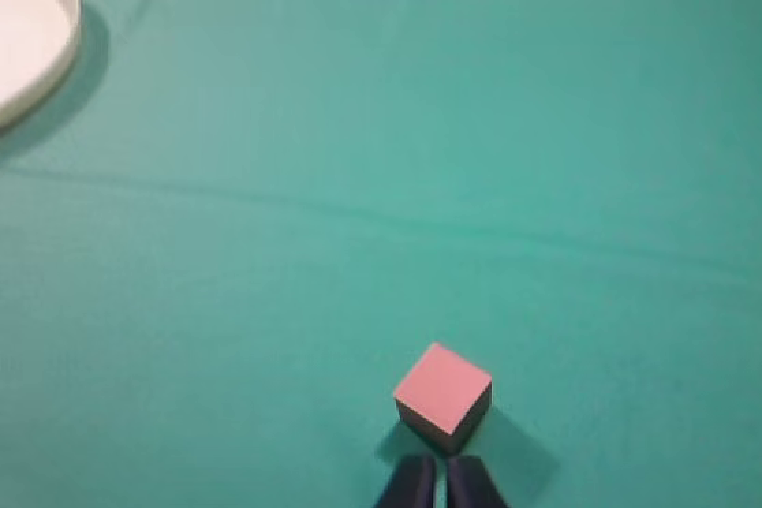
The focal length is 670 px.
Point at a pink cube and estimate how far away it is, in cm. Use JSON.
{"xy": [444, 395], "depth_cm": 27.8}
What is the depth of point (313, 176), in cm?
38.0
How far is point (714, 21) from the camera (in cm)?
41.3
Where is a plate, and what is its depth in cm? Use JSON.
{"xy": [37, 27], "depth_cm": 44.5}
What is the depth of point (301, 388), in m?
0.32
